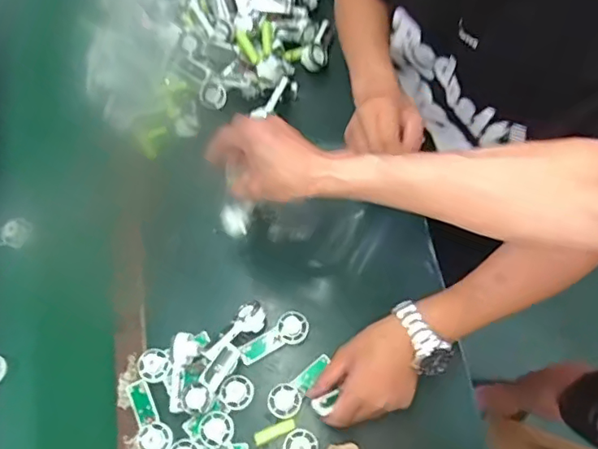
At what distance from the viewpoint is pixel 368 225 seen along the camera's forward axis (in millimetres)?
760

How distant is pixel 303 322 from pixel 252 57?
0.39 metres

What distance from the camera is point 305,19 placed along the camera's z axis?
0.88m

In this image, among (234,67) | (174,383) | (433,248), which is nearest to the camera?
(174,383)

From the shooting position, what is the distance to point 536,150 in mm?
438

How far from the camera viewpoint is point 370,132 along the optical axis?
63.3 cm

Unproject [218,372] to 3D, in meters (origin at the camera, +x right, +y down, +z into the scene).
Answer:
(-0.097, 0.179, 0.665)

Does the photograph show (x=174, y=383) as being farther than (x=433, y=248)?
No

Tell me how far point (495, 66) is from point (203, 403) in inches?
20.00

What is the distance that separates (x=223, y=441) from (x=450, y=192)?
39.8cm

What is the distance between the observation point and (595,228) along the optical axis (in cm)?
40.3

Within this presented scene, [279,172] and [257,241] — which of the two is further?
[257,241]

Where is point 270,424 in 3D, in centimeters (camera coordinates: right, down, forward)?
(-3.4, 24.2, 66.6)

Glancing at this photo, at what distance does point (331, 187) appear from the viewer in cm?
52.7

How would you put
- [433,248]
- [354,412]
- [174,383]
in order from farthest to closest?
[433,248], [174,383], [354,412]

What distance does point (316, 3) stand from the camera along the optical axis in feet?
2.97

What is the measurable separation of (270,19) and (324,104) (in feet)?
0.51

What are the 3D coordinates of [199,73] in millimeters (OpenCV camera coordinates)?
(-145, -219, 798)

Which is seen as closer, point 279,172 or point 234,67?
point 279,172

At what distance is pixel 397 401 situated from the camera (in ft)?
1.98

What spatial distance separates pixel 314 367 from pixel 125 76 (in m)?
0.50

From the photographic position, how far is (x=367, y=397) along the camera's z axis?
23.57 inches

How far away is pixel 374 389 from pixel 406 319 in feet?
0.28
